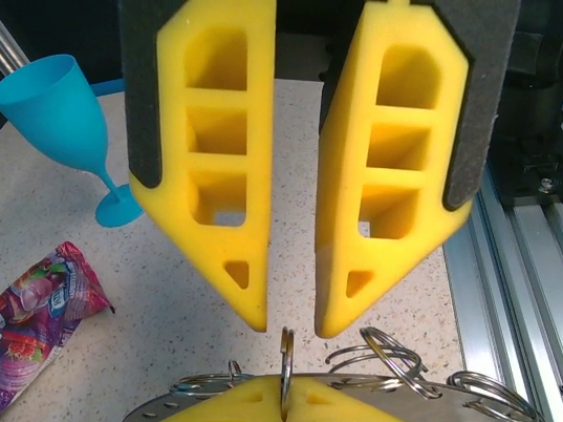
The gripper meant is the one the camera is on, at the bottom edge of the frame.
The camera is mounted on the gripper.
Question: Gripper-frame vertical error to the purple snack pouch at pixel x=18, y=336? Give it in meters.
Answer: down: 0.148 meters

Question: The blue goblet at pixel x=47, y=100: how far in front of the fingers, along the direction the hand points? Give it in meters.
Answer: about 0.300 meters

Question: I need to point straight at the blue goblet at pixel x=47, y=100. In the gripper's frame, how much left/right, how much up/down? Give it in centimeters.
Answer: left: 20.8 centimeters, up: 3.0 centimeters

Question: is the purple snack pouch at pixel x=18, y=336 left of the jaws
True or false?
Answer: true

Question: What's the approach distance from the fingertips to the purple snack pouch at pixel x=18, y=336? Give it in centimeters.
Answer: about 20.2 centimeters

